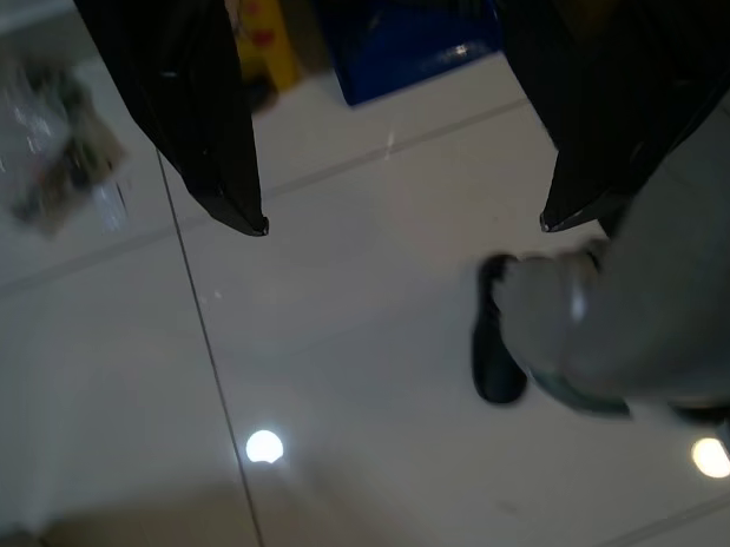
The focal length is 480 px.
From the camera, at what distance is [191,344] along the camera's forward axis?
0.624 meters

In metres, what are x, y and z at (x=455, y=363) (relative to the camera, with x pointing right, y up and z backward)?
(0.119, -0.118, -0.628)

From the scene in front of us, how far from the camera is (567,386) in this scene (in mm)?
280

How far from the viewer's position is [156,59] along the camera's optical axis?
64 millimetres

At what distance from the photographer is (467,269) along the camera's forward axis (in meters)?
0.637

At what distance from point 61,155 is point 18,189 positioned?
0.231ft

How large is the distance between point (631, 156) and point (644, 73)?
1.2 cm

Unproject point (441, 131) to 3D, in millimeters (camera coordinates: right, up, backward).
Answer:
(106, 196, -658)

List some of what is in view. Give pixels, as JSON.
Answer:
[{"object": "blue box", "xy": [401, 44]}, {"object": "clear bag", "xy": [54, 145]}]

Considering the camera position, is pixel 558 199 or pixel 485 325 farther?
pixel 485 325

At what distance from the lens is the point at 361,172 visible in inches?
25.46

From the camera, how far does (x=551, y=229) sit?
11.2 cm

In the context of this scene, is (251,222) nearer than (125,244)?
Yes

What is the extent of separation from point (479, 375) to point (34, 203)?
607mm

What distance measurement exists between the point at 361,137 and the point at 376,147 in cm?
2.5

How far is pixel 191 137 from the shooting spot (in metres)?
0.074

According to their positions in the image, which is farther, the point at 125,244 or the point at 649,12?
the point at 125,244

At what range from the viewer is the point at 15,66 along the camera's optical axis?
60.3 centimetres
